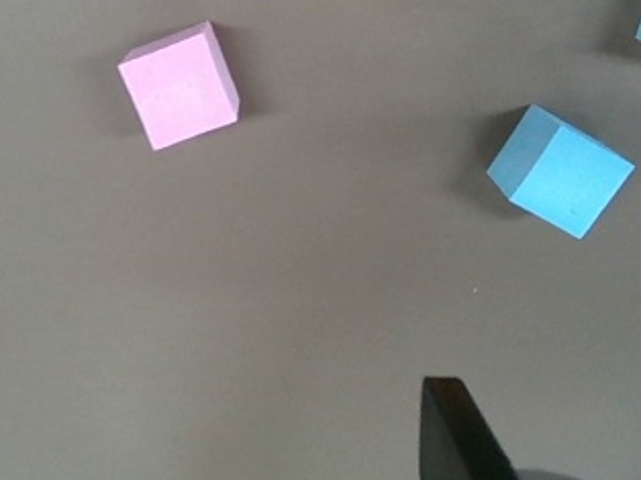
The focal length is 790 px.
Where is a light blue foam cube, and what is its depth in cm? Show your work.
Position in the image: (560, 174)
Edges: (509, 140), (605, 205)
Size in pixels = √((605 − 509)² + (205 − 140)²) = 116 px
Physical size ≈ 7.7 cm
Depth = focal length × physical size / size in pixels = 790 × 7.7 / 116 = 52.4 cm
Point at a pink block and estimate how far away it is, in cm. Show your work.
Position in the image: (178, 78)
Edges: (162, 40), (198, 133)
Size in pixels = √((198 − 162)² + (133 − 40)²) = 100 px
Physical size ≈ 6.6 cm
Depth = focal length × physical size / size in pixels = 790 × 6.6 / 100 = 52.1 cm
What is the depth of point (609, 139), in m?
0.58
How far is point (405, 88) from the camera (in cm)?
57.6
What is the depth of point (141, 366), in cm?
64.4
